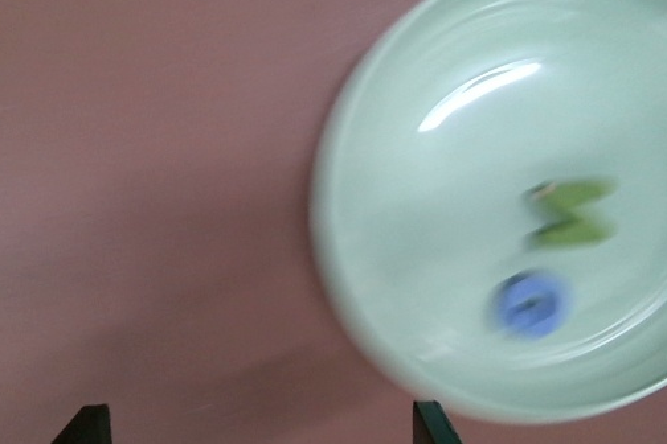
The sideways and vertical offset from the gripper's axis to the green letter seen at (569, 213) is 5.4 in to the right and 2.2 in up.
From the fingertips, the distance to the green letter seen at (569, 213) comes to 6.5 in.
